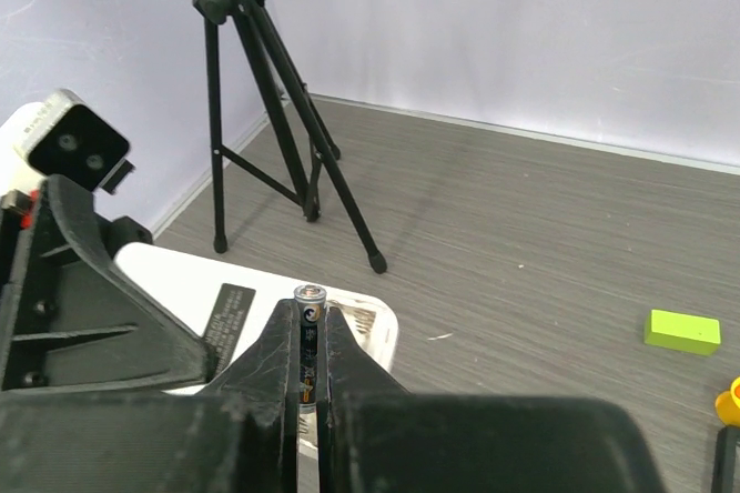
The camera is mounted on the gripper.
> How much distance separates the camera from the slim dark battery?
13.7 cm
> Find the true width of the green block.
3.3 cm
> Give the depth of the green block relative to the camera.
41.5 cm
